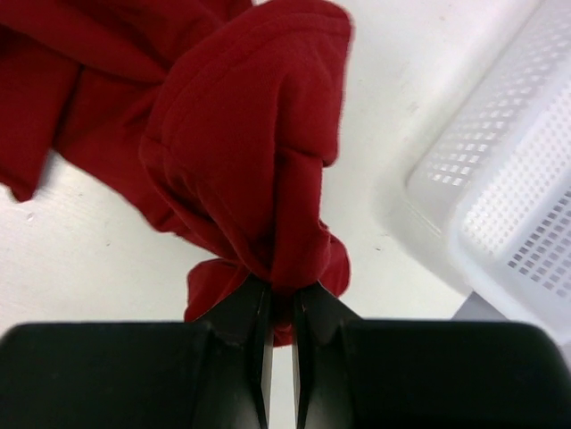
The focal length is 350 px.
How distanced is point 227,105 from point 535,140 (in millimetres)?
403

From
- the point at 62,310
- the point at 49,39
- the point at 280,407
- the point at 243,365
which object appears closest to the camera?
the point at 243,365

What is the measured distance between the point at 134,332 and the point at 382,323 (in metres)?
0.02

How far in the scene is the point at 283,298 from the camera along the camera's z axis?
0.352 ft

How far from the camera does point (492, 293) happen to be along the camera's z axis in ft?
0.89

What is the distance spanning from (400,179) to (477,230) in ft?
0.45

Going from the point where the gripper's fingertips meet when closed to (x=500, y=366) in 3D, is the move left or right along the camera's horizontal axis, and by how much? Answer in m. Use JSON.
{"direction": "right", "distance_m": 0.019}

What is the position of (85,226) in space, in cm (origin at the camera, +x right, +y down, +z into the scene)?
(-14.5, 1.0, 25.7)

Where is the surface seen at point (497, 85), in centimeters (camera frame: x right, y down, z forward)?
(18.6, -11.0, 30.0)

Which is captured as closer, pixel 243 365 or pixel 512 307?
pixel 243 365

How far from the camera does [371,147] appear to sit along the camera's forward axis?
31.4cm

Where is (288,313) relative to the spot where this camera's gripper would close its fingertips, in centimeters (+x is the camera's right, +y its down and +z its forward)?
(0.2, 1.0, -3.9)

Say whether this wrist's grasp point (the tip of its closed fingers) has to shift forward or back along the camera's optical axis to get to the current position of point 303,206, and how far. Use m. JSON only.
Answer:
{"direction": "back", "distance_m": 0.039}

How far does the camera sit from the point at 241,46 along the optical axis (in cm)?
10.3

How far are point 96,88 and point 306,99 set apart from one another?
0.16m

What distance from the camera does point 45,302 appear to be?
26.6 cm

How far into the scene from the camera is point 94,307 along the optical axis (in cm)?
27.9

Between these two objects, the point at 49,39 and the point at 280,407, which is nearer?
the point at 49,39

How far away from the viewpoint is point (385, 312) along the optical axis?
394mm

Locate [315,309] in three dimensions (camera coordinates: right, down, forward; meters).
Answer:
(0.008, 0.024, 0.086)

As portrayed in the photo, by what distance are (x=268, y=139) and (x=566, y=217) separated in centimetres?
45.1

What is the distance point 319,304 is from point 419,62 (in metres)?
0.28

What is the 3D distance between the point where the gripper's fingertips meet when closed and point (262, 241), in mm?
38

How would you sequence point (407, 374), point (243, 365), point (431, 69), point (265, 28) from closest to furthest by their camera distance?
point (407, 374) → point (243, 365) → point (265, 28) → point (431, 69)

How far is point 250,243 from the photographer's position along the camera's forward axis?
0.371ft

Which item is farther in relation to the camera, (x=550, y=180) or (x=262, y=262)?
(x=550, y=180)

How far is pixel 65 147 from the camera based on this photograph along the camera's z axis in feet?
0.74
